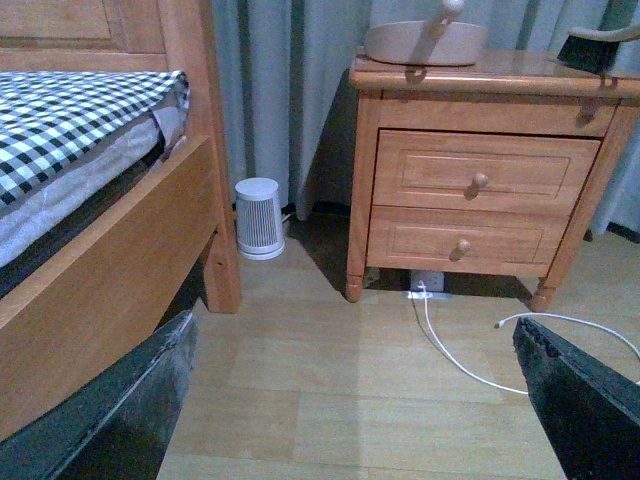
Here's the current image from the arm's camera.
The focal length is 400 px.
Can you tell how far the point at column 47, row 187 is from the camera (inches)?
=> The depth is 13.0 inches.
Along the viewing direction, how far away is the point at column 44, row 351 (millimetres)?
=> The point at column 44, row 351 sits about 293 millimetres away.
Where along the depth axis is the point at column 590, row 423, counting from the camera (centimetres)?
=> Close to 7.5 centimetres.
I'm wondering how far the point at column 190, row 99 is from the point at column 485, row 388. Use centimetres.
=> Best guess: 70.6 centimetres.
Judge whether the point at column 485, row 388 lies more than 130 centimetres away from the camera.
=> no
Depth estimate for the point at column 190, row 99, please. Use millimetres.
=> 620 millimetres.
